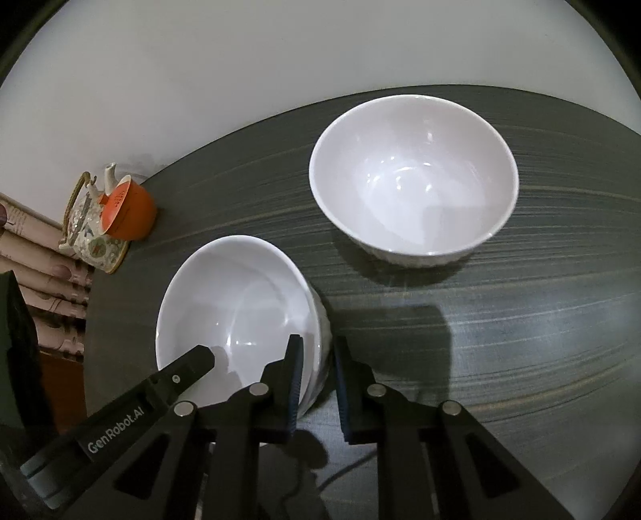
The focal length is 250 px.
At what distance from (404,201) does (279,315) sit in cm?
11.5

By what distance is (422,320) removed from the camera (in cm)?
13.9

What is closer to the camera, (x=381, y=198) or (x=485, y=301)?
(x=485, y=301)

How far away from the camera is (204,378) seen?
0.140 m

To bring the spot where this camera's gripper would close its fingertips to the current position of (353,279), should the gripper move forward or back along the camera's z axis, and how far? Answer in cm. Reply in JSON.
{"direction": "forward", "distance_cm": 3.3}

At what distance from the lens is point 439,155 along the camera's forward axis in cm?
13.7

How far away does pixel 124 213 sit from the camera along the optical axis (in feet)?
0.743

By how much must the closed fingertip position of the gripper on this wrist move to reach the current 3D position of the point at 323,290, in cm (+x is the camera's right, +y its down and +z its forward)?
(0.4, -2.4, 3.9)

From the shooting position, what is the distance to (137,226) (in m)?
0.254

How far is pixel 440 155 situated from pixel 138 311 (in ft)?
1.130

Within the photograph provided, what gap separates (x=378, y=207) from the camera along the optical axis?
0.532 feet

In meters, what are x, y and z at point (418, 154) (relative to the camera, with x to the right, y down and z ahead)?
(0.071, -0.081, 0.146)

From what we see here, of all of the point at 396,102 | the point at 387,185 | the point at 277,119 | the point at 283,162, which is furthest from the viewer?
the point at 277,119

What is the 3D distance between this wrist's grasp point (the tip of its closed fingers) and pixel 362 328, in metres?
0.036

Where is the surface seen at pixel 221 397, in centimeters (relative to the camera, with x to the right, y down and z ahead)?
(-6.0, 8.0, 13.6)

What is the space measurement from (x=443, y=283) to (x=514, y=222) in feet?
0.241

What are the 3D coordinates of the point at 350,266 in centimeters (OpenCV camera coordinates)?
(2.4, -0.4, 16.6)

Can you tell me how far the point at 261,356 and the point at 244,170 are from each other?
0.188 m

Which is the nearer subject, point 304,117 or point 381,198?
point 381,198

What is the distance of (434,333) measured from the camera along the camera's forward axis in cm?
13.3

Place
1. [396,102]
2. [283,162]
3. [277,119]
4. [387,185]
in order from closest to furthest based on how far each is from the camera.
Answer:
1. [396,102]
2. [387,185]
3. [283,162]
4. [277,119]

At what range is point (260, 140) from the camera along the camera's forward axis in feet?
0.819

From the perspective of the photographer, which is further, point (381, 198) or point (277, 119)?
point (277, 119)

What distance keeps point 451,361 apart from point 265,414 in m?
0.112

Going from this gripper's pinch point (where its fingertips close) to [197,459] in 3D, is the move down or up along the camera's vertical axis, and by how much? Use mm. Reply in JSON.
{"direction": "down", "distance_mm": 20}

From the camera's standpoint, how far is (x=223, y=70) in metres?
0.190

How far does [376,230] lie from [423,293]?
50mm
